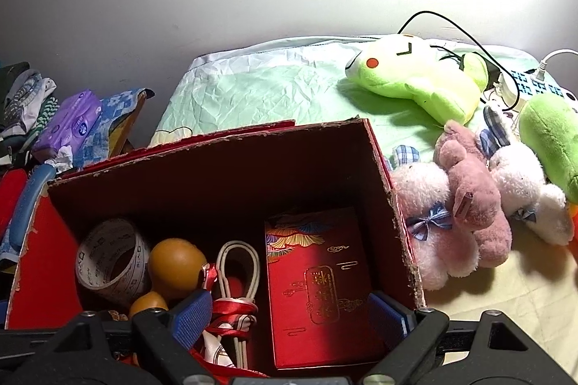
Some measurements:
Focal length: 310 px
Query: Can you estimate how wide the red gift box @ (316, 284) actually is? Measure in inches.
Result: approximately 3 inches
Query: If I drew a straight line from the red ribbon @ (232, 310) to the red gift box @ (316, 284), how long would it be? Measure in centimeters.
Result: approximately 7 centimeters
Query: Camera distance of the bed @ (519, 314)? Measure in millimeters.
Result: approximately 228 millimeters
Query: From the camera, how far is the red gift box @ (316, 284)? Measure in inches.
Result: approximately 9 inches
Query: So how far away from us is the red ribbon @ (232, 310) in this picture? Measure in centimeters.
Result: approximately 23 centimeters
